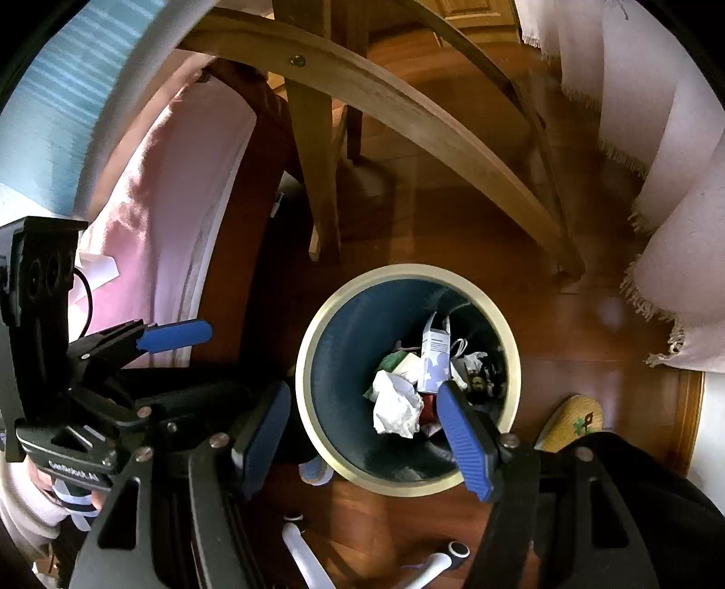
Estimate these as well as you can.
Input: camera to the purple-and-white carton at <435, 360> distance pls
1. 968 mm
2. 228 mm
3. 370 mm
4. 598 mm
Output: 3. 370 mm
Input: Depth comparison between the point at <229, 176> and the point at <239, 444>: which is farther?
1. the point at <229, 176>
2. the point at <239, 444>
Output: 1. the point at <229, 176>
Input: Please estimate how far the point at <213, 262> lies from the purple-and-white carton at <435, 360>.
1. 250 mm
2. 1100 mm
3. 671 mm
4. 410 mm
Output: 4. 410 mm
Input: What's the camera's distance to the point at <416, 137>?
1. 188 mm
2. 92 mm
3. 385 mm
4. 45 mm
Output: 1. 188 mm
Input: The point at <412, 489>: more than 120 mm from the lens or not?
1. No
2. Yes
Output: 2. Yes
Input: Need the farther of the point at <213, 262> and the point at <366, 231> from the camera.
1. the point at <213, 262>
2. the point at <366, 231>
Output: 2. the point at <366, 231>
